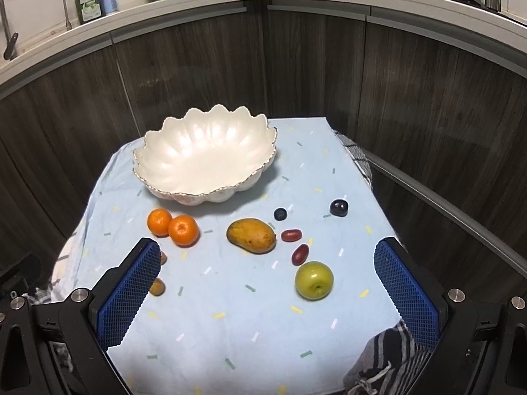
Would you mind estimating how wide the mango at (251, 235) is? Use centimetres. A rough figure will do. Number only.
5
Is the mango at (251, 235) farther from the camera than the green apple at (314, 280), or is it the other way around?
mango
